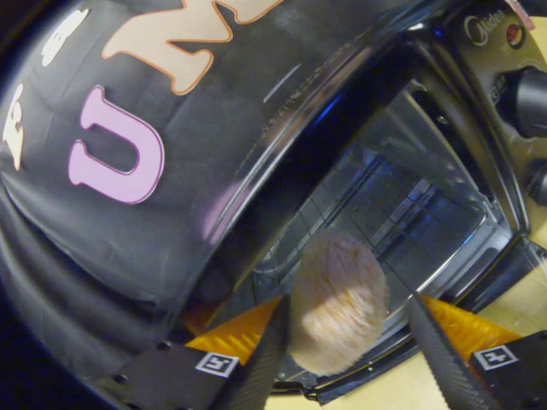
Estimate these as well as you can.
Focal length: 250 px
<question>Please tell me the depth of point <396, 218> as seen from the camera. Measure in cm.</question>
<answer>22.9</answer>
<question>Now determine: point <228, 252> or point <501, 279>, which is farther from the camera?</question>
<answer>point <501, 279></answer>
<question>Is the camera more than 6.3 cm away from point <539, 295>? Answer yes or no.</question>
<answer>yes</answer>
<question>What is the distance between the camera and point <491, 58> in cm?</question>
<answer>4.3</answer>
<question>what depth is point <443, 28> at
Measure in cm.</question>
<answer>4.1</answer>
